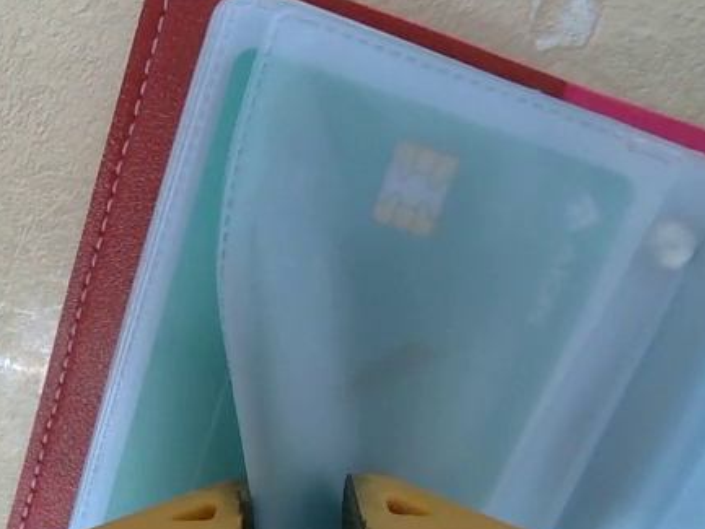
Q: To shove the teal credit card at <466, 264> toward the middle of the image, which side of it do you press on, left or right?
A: Right.
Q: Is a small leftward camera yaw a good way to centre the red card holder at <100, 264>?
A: Yes.
